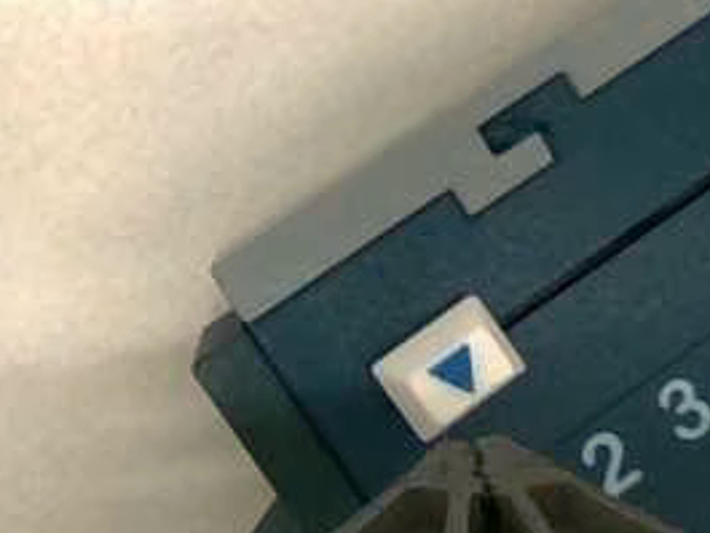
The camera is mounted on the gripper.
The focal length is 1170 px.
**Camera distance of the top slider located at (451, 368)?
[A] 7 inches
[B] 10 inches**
[A]

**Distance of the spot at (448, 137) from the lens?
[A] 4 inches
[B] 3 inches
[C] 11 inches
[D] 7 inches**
[D]

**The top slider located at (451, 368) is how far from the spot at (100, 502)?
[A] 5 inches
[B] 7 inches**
[A]

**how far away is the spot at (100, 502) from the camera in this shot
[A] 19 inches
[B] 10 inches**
[B]

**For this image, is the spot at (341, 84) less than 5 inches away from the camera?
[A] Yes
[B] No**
[B]

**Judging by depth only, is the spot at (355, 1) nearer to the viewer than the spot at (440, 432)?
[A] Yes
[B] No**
[B]

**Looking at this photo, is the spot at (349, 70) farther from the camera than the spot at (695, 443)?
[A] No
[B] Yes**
[B]

